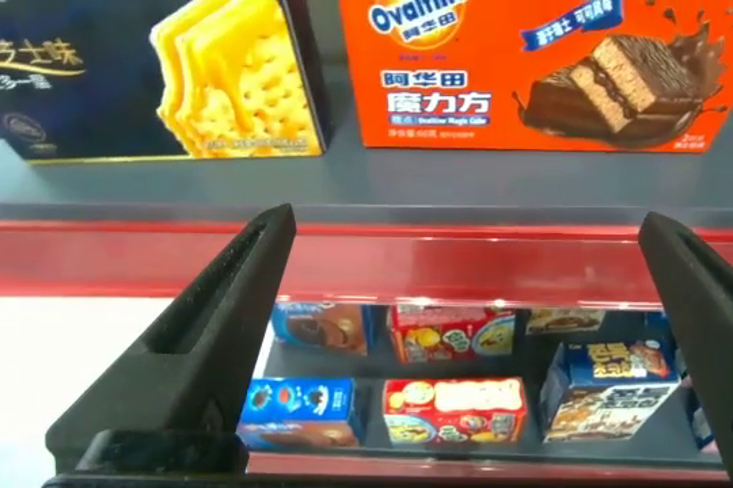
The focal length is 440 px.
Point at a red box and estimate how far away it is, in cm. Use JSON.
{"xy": [439, 411], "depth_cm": 43.5}
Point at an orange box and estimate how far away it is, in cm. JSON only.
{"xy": [559, 75], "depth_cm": 18.4}
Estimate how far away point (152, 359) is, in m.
0.076
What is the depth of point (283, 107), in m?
0.197
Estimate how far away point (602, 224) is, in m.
0.179
